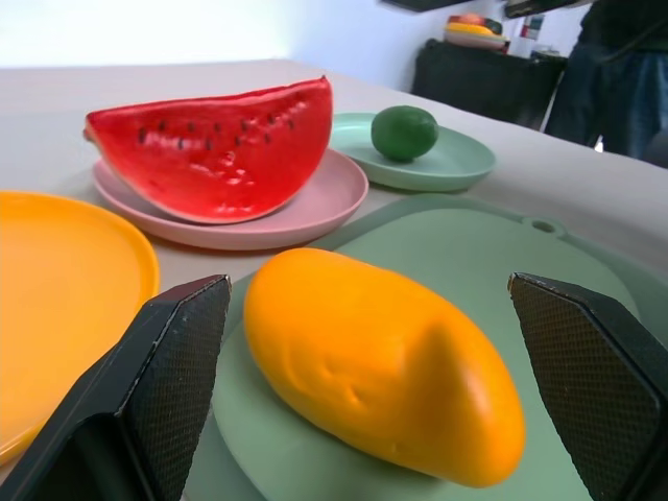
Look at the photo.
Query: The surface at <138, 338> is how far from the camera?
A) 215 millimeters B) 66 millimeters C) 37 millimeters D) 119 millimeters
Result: B)
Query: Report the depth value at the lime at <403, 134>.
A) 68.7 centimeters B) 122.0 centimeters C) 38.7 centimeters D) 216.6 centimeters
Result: C)
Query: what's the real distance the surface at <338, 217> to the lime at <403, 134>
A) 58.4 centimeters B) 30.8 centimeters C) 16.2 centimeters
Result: C)
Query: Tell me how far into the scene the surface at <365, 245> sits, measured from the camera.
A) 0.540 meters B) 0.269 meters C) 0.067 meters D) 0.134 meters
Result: B)
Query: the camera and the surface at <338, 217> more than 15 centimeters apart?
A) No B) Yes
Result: B)
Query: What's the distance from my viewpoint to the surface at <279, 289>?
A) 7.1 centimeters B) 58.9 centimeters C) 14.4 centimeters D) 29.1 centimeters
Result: C)
